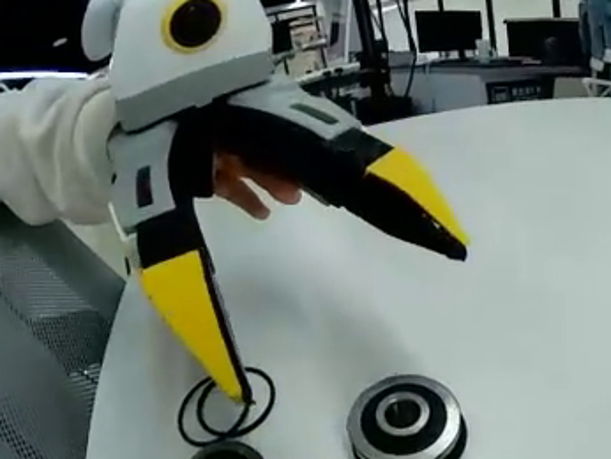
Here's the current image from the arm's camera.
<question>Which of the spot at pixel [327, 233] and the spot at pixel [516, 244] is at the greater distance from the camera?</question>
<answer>spot at pixel [327, 233]</answer>
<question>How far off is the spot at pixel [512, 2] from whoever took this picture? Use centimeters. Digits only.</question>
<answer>297.8</answer>
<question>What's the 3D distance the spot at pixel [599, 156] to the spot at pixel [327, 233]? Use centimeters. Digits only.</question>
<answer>33.6</answer>
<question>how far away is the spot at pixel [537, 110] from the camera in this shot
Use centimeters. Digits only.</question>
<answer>59.3</answer>
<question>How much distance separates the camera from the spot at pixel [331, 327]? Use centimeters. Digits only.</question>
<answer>19.7</answer>
